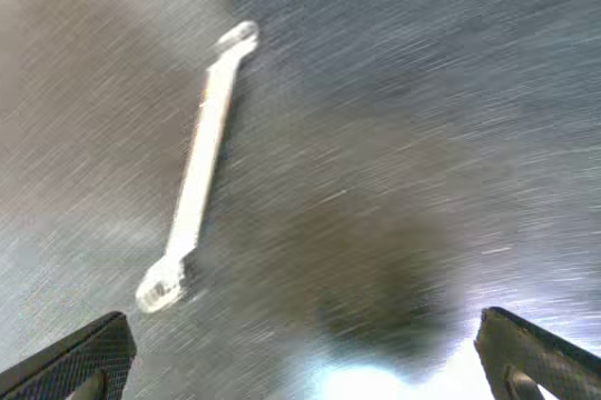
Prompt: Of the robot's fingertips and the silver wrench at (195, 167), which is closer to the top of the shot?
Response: the silver wrench at (195, 167)

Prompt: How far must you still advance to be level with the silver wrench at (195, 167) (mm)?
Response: 159 millimetres

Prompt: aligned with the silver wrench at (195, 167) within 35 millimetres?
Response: nope

